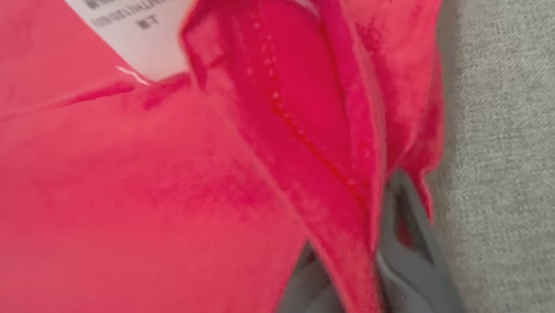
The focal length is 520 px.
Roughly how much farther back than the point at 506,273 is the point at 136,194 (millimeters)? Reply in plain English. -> 59 millimeters farther.
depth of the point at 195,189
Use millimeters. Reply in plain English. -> Somewhere near 155 millimeters.
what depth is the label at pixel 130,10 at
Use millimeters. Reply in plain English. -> Looks like 153 millimeters.
